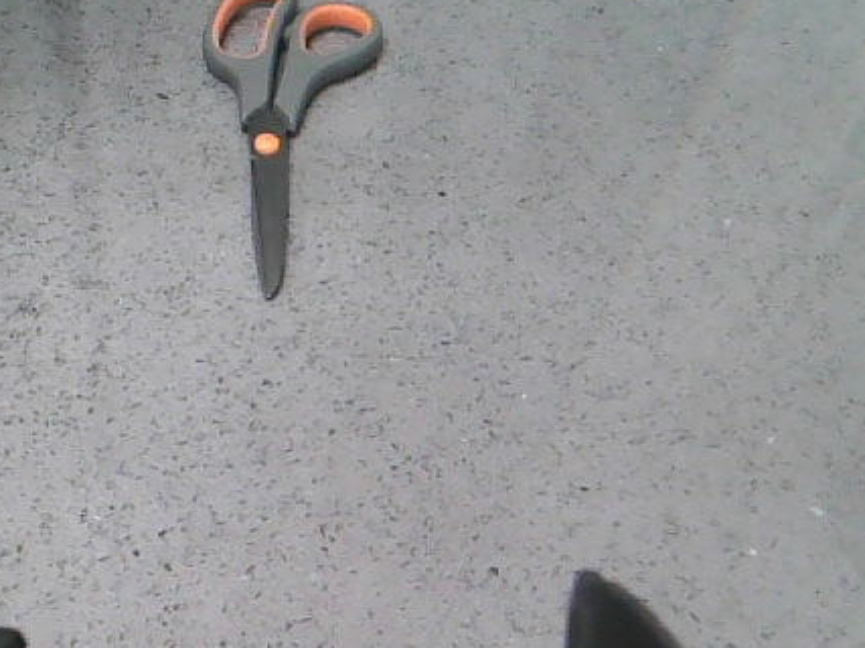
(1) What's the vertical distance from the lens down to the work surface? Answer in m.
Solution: Roughly 0.252 m
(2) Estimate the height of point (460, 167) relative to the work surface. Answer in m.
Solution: Roughly 0.000 m
